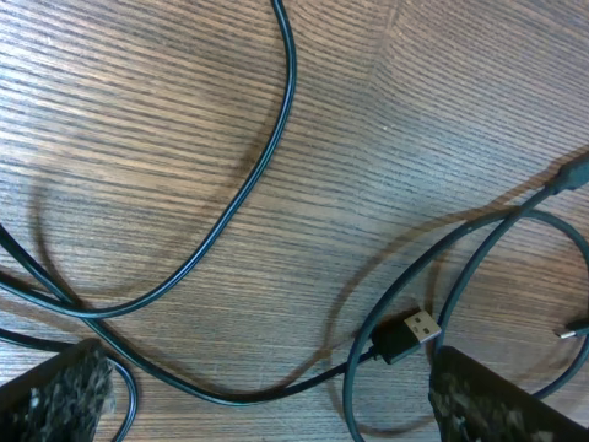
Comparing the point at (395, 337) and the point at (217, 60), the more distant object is the point at (395, 337).
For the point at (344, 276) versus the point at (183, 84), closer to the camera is the point at (183, 84).
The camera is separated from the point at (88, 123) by 118 mm.
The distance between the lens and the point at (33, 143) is 114 mm.
